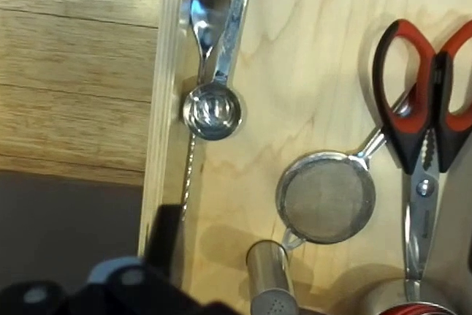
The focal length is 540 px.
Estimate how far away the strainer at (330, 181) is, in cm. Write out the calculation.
Actual size ~ 7.3 cm
Endpoints: (319, 151), (351, 236)
Size in pixels = sqrt((351 - 319)**2 + (236 - 151)**2) = 91 px
Depth = focal length * actual size / size in pixels = 540 * 7.3 / 91 = 43.3 cm
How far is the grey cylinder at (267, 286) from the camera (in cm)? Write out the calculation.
Actual size ~ 2.9 cm
Endpoints: (249, 288), (292, 284)
Size in pixels = sqrt((292 - 249)**2 + (288 - 284)**2) = 43 px
Depth = focal length * actual size / size in pixels = 540 * 2.9 / 43 = 36.4 cm
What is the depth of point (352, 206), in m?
0.41
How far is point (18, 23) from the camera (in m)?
1.00
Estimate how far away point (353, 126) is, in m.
0.40
